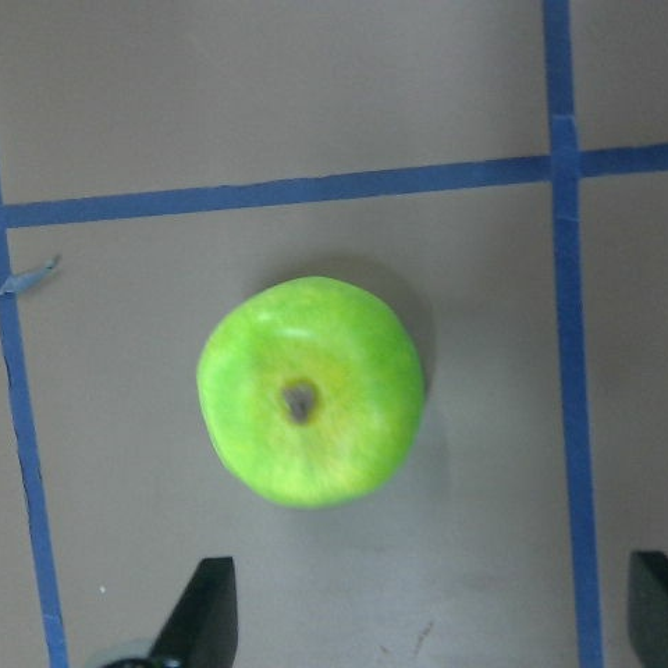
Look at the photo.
TCP to the green apple, side/vertical/depth components? A rough figure will do.

Left by 35 millimetres; up by 37 millimetres; forward by 60 millimetres

